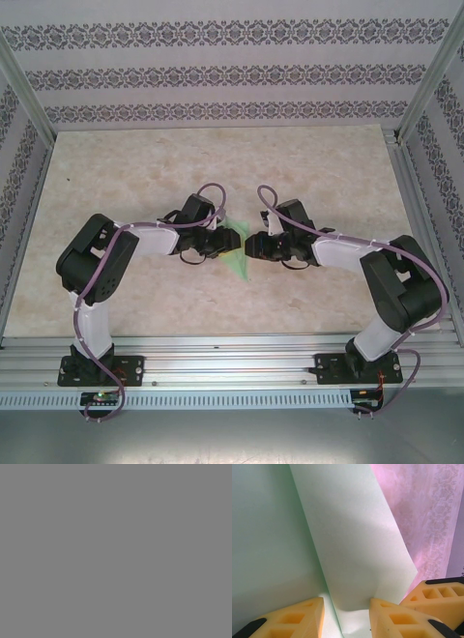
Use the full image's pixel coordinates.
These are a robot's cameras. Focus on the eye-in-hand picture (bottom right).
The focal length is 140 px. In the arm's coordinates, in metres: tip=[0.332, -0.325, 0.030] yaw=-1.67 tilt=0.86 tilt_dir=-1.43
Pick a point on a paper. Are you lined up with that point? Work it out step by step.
Paper: at (351, 536)
Where the gripper would land if lowered vertically: (345, 603)
Gap right in the picture ≈ 0.000 m
Gap up in the picture ≈ 0.045 m
Picture right, in the arm's axes = (cos(yaw), sin(yaw)) = (cos(-1.67), sin(-1.67)) = (-0.099, -0.995)
Picture up, in the arm's axes = (-sin(yaw), cos(yaw)) = (0.995, -0.099)
Move = gap right × picture right + gap up × picture up = 0.000 × (-0.099, -0.995) + 0.045 × (0.995, -0.099) = (0.045, -0.004) m
New position = tip + move = (0.332, -0.325) + (0.045, -0.004) = (0.377, -0.329) m
Distance to move = √(0.045² + (-0.004)²) = 0.045 m
Lined up (within 0.02 m)? 0.045 ≥ 0.02, so no
